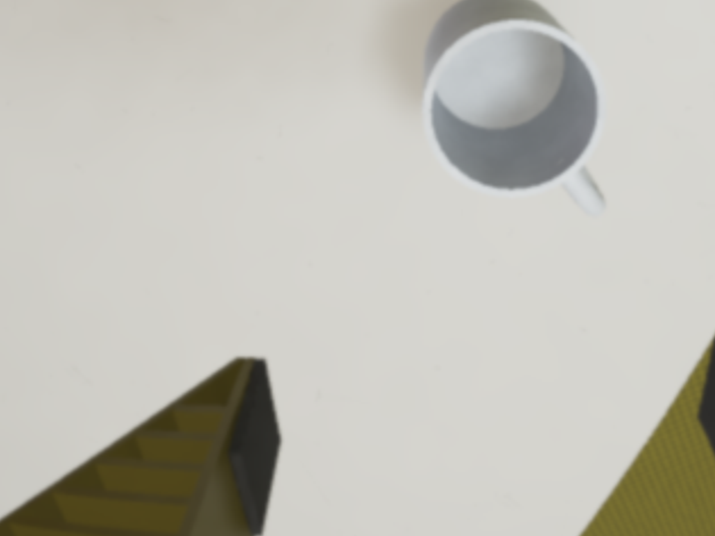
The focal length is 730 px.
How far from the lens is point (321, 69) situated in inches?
13.51

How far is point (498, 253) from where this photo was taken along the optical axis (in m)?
0.384

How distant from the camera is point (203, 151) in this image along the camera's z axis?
37.0cm

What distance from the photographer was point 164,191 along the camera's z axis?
384mm

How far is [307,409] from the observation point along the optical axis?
17.68 inches

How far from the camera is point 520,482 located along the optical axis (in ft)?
1.536

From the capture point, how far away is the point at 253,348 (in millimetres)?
429

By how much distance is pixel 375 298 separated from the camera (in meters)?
0.404

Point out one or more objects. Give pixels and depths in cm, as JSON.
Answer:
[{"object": "mug", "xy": [511, 101], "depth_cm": 33.8}]
